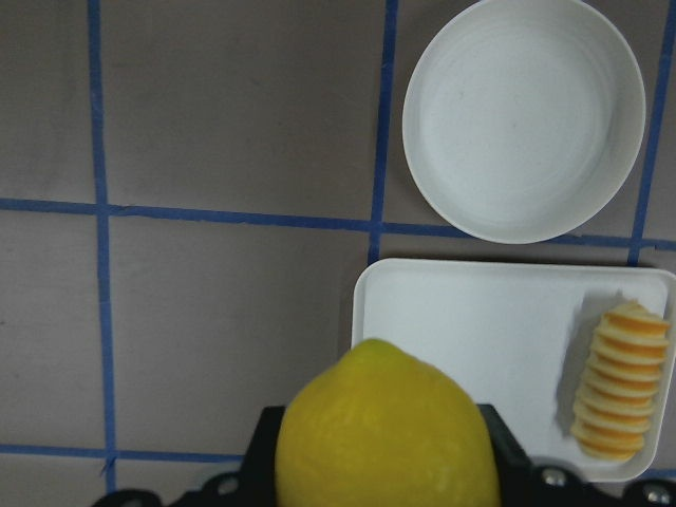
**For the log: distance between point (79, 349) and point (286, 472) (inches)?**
15.9

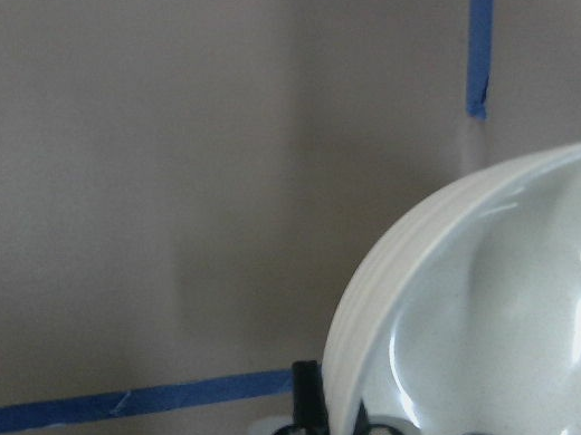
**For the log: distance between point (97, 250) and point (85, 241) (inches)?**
0.2

